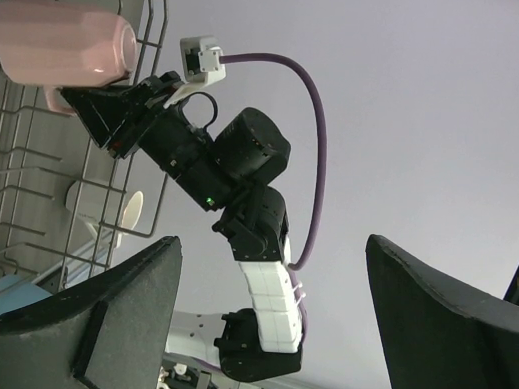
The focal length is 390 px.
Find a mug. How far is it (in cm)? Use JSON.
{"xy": [52, 44], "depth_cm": 35.0}
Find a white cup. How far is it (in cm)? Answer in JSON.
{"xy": [90, 207], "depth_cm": 67.1}
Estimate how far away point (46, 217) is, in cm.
63.1
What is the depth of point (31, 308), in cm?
8.1
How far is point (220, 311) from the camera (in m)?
0.97
